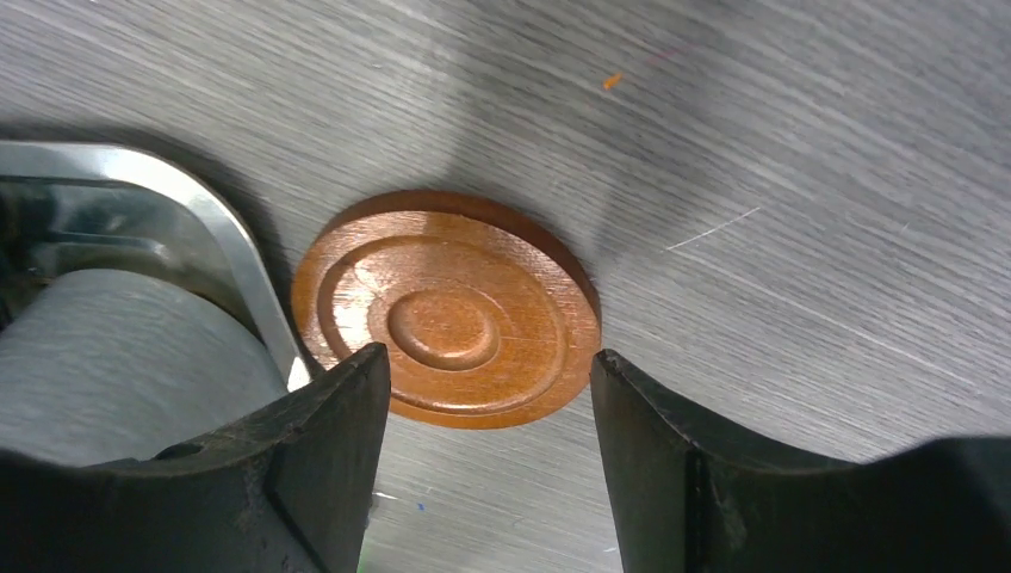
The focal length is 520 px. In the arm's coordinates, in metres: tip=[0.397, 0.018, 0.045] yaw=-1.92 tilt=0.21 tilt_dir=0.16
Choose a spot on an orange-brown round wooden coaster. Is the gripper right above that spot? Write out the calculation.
Orange-brown round wooden coaster: pixel (433, 275)
Where the gripper would land: (498, 299)
Offset right in the picture: about -0.021 m
Offset up in the picture: about 0.007 m
Picture right, in the arm's axes = (cos(yaw), sin(yaw)) = (cos(-1.92), sin(-1.92)) = (-0.342, -0.940)
Picture up, in the arm's axes = (-sin(yaw), cos(yaw)) = (0.940, -0.342)
Move = offset right * picture right + offset up * picture up = -0.021 * (-0.342, -0.940) + 0.007 * (0.940, -0.342) = (0.014, 0.017) m
Goal = tip + move = (0.397, 0.018) + (0.014, 0.017) = (0.411, 0.035) m
Distance to move = sqrt(0.014^2 + 0.017^2) = 0.022 m
Lined up (within 0.02 m)? 0.022 >= 0.02, so no
